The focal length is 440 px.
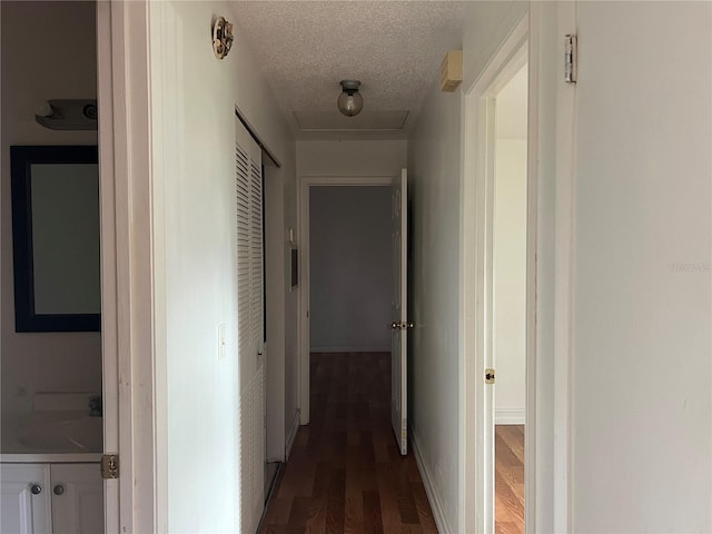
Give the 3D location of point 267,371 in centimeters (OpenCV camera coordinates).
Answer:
(-61, 71, 301)

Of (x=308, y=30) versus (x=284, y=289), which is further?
(x=284, y=289)

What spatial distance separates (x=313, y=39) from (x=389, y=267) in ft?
15.6

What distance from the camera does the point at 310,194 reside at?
645cm

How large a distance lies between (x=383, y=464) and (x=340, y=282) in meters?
3.76

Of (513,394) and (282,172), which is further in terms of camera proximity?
(513,394)

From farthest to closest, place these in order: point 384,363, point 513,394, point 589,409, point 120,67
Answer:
1. point 384,363
2. point 513,394
3. point 120,67
4. point 589,409

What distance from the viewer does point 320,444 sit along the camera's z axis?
336 centimetres

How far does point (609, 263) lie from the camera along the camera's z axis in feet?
2.57

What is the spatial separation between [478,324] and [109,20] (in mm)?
1511

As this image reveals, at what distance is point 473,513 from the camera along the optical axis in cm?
179

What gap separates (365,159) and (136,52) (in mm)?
2854

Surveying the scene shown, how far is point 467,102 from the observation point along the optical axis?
1.75m

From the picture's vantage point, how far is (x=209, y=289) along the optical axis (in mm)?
1492

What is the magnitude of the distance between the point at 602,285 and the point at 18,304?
1.92m

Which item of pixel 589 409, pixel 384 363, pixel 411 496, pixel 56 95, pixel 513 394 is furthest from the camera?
pixel 384 363

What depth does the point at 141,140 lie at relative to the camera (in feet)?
3.39

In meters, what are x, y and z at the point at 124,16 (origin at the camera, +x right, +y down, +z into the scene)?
(-0.53, -0.58, 1.01)

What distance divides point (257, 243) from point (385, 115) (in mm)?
1365

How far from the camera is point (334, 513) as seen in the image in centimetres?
244

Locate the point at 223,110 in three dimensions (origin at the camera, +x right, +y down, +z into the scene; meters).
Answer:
(-0.49, -0.57, 1.61)

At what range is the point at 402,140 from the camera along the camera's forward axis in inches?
148

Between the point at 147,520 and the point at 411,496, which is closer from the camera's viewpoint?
the point at 147,520
